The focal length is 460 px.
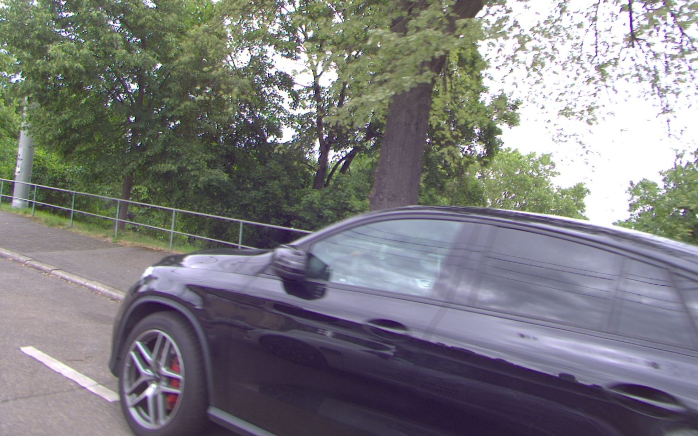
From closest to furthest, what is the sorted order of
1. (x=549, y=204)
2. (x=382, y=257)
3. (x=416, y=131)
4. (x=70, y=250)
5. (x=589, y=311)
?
(x=589, y=311) → (x=382, y=257) → (x=416, y=131) → (x=70, y=250) → (x=549, y=204)

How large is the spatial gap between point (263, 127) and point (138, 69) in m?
5.96

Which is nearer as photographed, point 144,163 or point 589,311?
point 589,311

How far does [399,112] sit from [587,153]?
594 centimetres

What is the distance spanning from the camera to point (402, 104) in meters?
7.50

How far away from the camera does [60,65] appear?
918cm

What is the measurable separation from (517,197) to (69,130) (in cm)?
4015

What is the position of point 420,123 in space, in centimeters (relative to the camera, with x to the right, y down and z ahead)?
(118, -149, 750)

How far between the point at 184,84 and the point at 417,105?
20.8ft

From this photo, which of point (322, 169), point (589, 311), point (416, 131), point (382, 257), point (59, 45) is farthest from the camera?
point (322, 169)

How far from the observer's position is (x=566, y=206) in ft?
141

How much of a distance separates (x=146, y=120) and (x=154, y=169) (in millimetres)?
1268

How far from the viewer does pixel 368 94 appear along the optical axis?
6181 millimetres

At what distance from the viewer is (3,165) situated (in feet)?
59.4

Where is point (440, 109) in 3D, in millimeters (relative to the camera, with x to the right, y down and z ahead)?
(1678, -1912, 8353)

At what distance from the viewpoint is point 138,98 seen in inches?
483

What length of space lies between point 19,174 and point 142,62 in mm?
7433

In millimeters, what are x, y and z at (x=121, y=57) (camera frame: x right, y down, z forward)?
(-4907, -3328, 10013)

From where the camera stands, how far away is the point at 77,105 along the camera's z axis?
39.9 ft

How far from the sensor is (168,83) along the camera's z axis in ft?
43.2

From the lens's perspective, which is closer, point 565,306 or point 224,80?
point 565,306

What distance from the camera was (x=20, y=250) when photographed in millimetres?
8874

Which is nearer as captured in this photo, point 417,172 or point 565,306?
point 565,306
